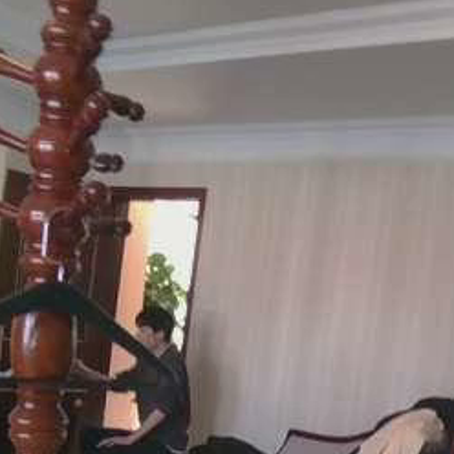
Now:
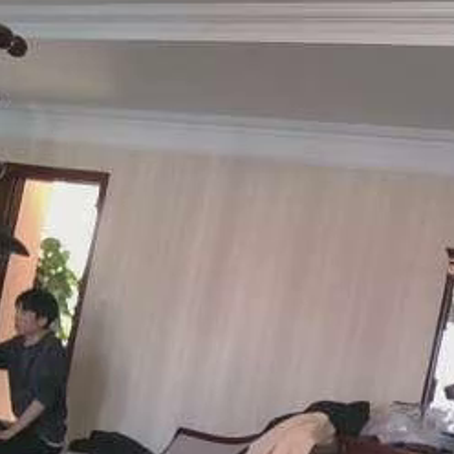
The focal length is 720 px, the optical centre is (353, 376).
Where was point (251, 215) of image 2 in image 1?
[345, 216]
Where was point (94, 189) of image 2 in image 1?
[193, 204]
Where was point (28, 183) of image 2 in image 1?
[131, 205]
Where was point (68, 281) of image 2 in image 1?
[175, 293]
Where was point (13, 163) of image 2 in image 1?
[117, 187]
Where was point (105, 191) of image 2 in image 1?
[204, 205]
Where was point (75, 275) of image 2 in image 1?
[182, 287]
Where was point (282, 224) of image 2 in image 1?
[377, 223]
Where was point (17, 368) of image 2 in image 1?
[146, 383]
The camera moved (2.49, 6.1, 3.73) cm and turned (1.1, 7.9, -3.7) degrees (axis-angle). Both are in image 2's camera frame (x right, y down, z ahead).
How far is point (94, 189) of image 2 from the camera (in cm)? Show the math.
Same point in image 1: (193, 204)
Lens distortion: small
Corrected for the turn = (193, 204) rotated by (-1.1, -7.9, 3.7) degrees = (98, 198)
Shift in y = 198 - 189 = 9 px, too small to triangulate
Depth: about 476.3 cm
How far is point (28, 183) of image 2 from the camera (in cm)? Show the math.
Same point in image 1: (131, 205)
Lens distortion: small
Corrected for the turn = (131, 205) rotated by (-1.1, -7.9, 3.7) degrees = (30, 193)
Shift in y = 193 - 183 = 10 px
Pixels from centre = 193 - 376 = -183 px
Depth = (focal length * move down - pixels from centre * move ahead) / shift = (720 * 6.1 - (-183) * 3.73) / 10 = (4392 - (-682.59)) / 10 = 5074.59 / 10 = 507.5 cm
